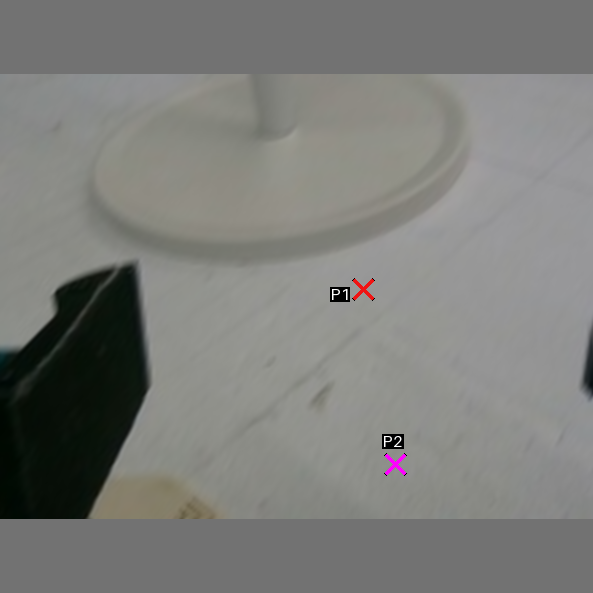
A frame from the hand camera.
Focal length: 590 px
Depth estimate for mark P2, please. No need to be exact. 169 mm
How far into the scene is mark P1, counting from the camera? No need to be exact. 231 mm
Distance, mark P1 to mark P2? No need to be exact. 80 mm
